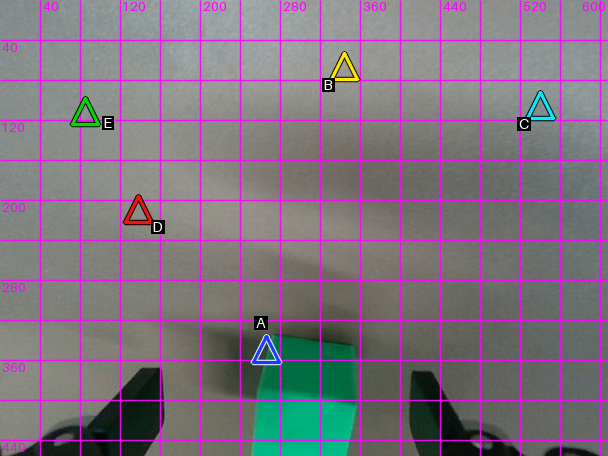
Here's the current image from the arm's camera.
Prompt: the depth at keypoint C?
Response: 13.1 cm

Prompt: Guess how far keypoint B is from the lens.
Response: 13.3 cm

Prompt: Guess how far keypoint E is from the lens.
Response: 14.7 cm

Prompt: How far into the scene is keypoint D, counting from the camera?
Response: 15.7 cm

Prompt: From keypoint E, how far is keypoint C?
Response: 15.0 cm

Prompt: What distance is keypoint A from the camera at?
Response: 17.4 cm

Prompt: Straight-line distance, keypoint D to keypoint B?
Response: 8.9 cm

